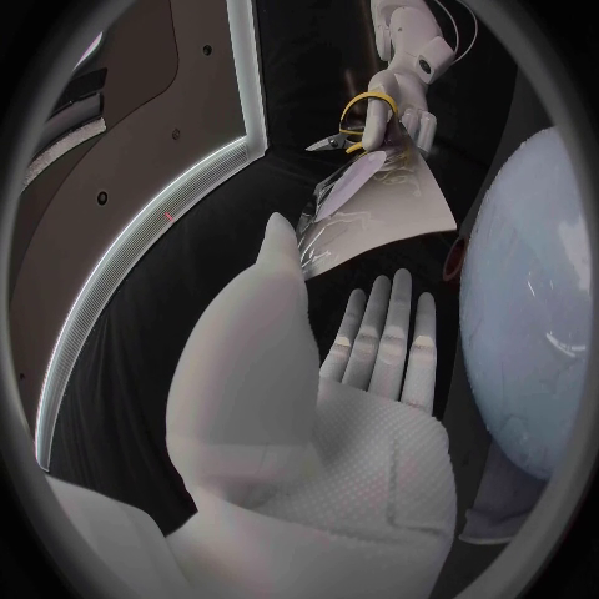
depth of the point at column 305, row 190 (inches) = 42.7
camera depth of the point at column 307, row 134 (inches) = 43.2
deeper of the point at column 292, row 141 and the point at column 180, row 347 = point at column 292, row 141
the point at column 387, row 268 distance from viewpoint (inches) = 30.4
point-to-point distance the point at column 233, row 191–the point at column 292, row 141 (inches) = 24.5
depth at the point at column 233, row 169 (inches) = 49.8
